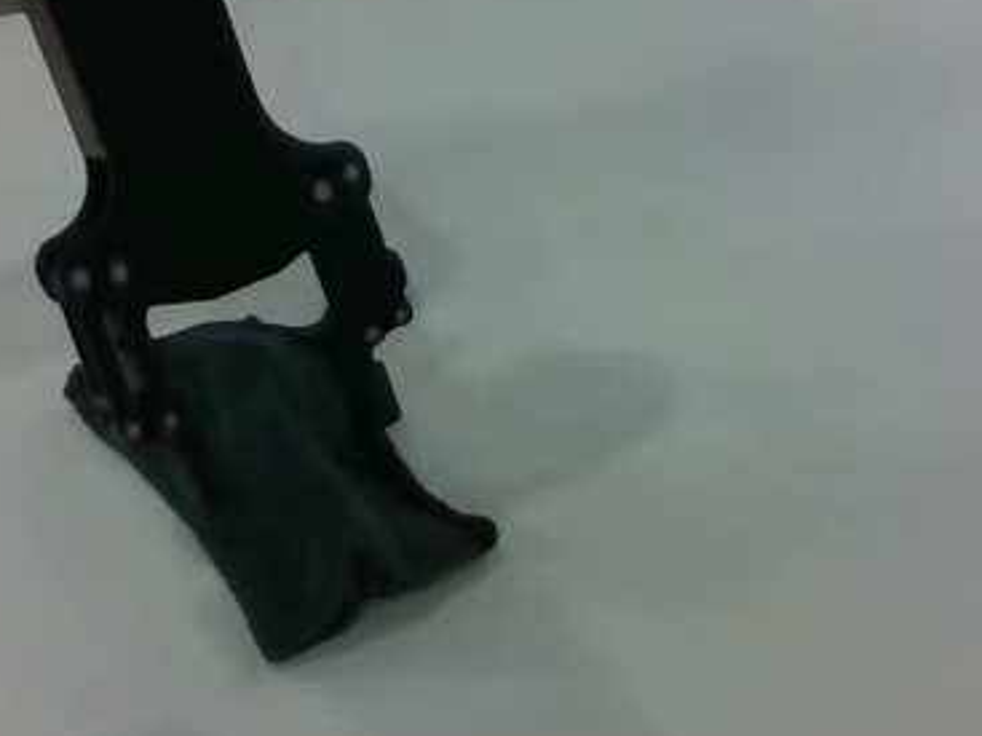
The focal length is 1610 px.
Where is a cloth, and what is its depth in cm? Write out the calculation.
Pixel: (290, 480)
Edge pixels: (194, 526), (385, 384)
Size in the image = √((385 − 194)² + (526 − 384)²) = 238 px
True size ≈ 7.0 cm
Distance from the camera = focal length × true size ÷ size in the image = 1610 × 7.0 ÷ 238 = 47.4 cm
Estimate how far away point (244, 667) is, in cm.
42.7
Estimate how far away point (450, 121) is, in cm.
63.6
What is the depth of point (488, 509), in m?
0.470
